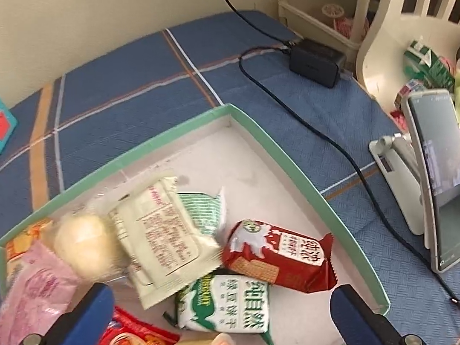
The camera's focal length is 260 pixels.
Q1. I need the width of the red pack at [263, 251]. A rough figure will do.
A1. Around 4cm

